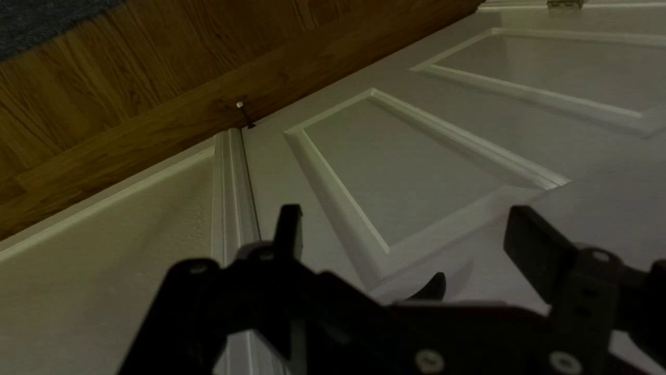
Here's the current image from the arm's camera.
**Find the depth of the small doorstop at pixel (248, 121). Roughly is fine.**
121 cm

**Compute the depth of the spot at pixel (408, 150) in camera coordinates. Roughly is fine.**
67 cm

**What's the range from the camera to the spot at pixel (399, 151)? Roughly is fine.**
69 cm

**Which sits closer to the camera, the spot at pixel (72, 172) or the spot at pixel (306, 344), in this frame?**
The spot at pixel (306, 344)

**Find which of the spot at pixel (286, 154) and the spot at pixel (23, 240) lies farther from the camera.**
The spot at pixel (23, 240)

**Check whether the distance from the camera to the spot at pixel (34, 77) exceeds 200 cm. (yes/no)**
No

